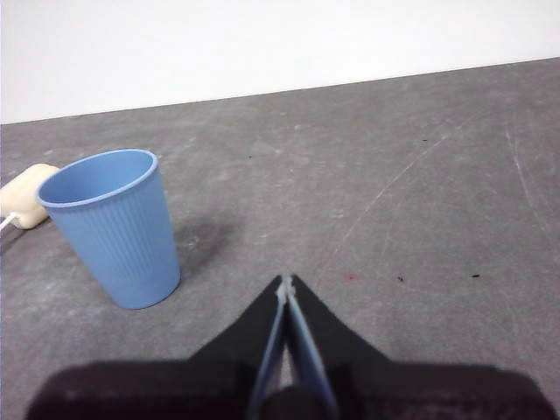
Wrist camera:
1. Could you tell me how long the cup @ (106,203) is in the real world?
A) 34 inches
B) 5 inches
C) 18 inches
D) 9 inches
B)
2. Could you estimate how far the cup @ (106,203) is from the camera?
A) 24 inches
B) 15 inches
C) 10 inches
C)
